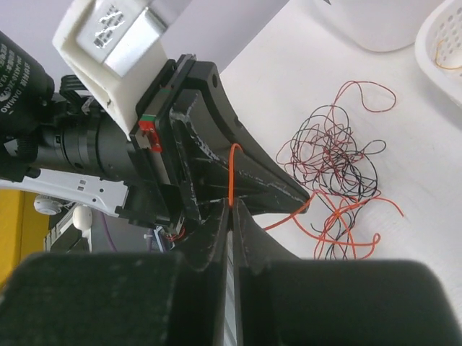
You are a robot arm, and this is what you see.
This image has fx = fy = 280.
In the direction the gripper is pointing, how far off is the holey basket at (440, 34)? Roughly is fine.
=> About 27 centimetres.
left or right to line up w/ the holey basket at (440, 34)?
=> Right.
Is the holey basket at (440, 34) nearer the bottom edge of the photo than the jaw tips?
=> No.
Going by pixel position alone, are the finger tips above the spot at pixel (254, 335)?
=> Yes.
